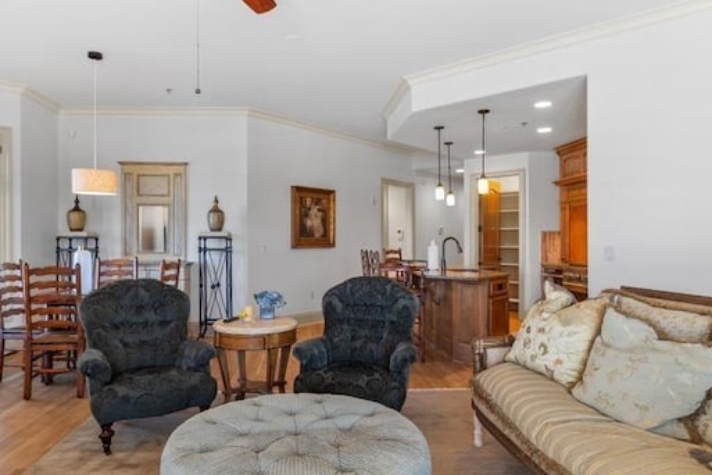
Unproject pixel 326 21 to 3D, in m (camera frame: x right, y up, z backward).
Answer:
(-0.23, 1.66, -3.82)

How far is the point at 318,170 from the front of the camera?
24.0 ft

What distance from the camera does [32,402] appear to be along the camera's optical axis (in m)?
3.62

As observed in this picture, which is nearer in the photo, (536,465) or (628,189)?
(536,465)

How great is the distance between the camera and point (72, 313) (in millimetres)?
3985

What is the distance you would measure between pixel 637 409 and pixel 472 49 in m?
3.33

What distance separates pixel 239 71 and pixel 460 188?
688 centimetres

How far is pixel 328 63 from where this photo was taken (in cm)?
467

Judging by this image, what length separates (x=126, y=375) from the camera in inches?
116

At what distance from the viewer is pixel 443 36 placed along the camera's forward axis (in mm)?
4154

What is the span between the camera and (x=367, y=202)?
816 cm

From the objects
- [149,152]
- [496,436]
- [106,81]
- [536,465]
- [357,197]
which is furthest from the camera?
[357,197]

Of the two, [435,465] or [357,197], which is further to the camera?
[357,197]

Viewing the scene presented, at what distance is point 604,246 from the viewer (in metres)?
4.06

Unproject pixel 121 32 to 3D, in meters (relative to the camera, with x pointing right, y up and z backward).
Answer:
(-1.93, 1.68, -3.95)

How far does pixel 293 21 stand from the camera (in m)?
3.81

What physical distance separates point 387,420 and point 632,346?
118cm

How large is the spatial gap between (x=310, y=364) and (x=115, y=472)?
1.27m

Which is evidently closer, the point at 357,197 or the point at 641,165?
the point at 641,165

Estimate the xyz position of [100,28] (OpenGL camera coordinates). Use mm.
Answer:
(-2057, 1680, -3863)

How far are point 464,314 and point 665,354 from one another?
2.96 meters

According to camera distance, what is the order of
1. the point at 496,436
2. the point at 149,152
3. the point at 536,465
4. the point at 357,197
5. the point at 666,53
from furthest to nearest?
the point at 357,197 > the point at 149,152 > the point at 666,53 > the point at 496,436 > the point at 536,465

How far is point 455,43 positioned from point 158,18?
2431 millimetres
